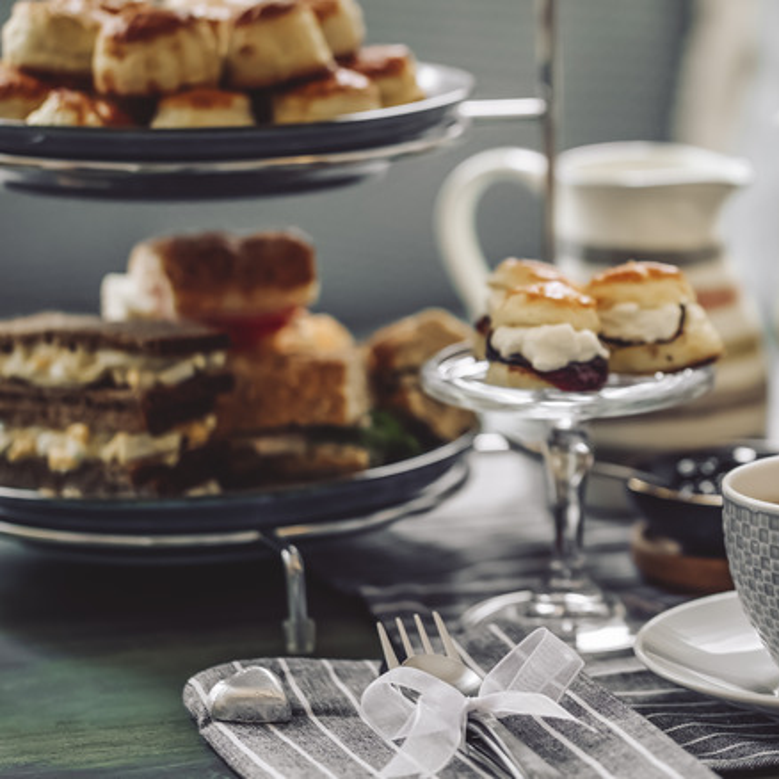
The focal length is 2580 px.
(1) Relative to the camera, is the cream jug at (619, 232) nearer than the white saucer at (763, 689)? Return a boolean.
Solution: False
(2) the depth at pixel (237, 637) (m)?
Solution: 0.949 m
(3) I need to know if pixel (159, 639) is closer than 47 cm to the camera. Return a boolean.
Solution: False
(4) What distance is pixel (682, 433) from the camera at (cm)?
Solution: 108.3 cm
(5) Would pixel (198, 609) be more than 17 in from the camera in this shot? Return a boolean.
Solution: True
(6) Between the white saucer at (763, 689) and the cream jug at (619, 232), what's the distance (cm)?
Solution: 29.6 cm
